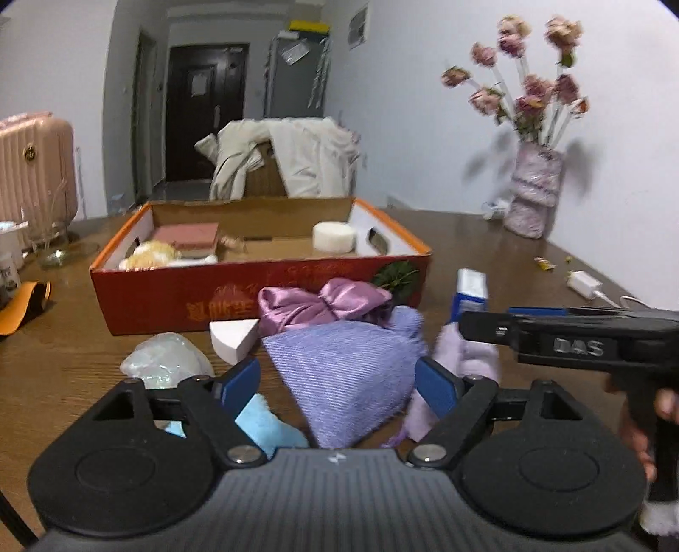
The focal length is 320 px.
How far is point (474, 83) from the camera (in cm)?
87.9
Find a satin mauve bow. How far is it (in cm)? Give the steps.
Location: (286, 309)
Edge pixels: (259, 312), (391, 296)
Span in pixels = sqrt((391 - 259)^2 + (312 - 296)^2) = 133 px
Actual span ≈ 11.0 cm
Depth = focal length * actual span / span in pixels = 320 * 11.0 / 133 = 26.5 cm
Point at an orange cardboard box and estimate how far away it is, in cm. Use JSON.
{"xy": [170, 297], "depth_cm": 24.4}
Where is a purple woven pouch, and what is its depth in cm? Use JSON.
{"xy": [347, 372], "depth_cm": 20.1}
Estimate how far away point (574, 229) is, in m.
0.630
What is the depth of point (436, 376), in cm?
11.4
